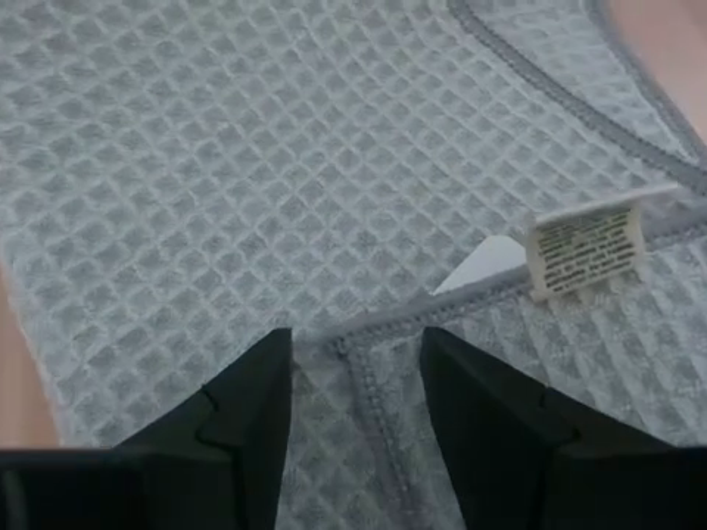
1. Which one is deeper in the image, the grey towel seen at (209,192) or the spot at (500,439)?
the grey towel seen at (209,192)
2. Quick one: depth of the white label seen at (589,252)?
122 mm
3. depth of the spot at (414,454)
105 mm
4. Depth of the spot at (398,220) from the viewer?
128 mm
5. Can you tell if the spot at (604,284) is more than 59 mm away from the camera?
yes
